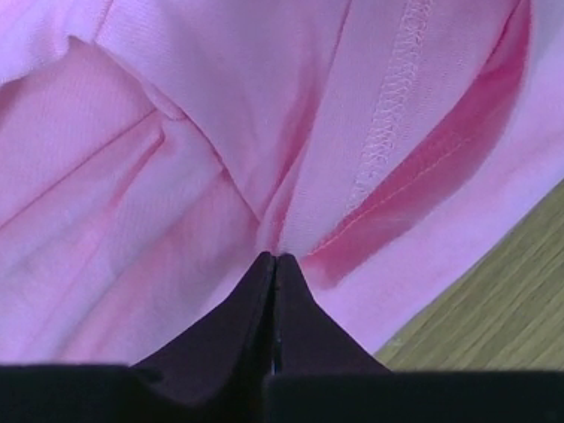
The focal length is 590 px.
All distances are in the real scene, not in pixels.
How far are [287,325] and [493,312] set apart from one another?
13.5 centimetres

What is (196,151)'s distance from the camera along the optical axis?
14.5 cm

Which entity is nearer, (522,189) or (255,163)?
(255,163)

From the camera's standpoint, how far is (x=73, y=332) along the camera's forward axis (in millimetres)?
165

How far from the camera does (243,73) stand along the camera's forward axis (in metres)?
0.14

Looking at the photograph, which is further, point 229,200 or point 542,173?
point 542,173

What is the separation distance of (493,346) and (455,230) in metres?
0.06

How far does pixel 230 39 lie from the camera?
138mm

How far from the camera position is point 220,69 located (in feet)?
0.46

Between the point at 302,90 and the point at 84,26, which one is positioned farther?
the point at 302,90

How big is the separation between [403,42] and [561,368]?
152 mm

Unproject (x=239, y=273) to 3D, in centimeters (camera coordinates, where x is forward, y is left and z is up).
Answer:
(16.9, 1.2, -1.8)

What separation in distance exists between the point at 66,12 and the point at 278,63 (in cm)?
5.1

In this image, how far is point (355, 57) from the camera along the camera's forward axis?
0.15 m

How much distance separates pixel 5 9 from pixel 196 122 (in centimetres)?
4.9

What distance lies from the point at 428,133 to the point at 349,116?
2.5cm

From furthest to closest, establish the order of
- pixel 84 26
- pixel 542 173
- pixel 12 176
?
1. pixel 542 173
2. pixel 12 176
3. pixel 84 26

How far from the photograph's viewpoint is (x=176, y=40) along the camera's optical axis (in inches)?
5.16

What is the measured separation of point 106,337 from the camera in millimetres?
169

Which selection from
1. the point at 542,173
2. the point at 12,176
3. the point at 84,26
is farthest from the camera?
the point at 542,173

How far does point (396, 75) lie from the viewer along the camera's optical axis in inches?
5.84

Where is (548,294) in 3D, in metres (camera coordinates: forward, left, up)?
(0.210, -0.097, -0.030)

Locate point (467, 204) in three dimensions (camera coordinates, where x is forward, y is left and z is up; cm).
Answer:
(17.7, -5.7, 0.2)
